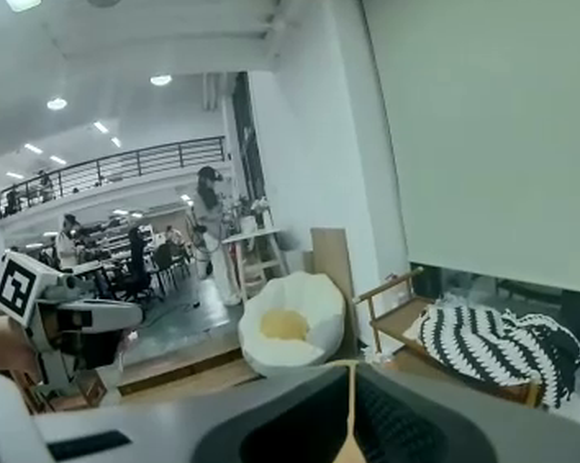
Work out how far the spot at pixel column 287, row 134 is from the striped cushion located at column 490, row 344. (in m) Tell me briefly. 2.4 m
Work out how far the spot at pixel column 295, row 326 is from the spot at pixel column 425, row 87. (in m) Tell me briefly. 1.8 m
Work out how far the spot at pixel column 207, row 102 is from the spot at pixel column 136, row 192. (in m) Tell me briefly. 3.1 m
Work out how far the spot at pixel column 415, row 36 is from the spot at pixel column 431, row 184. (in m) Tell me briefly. 0.8 m
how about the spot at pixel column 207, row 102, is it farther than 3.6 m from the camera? yes
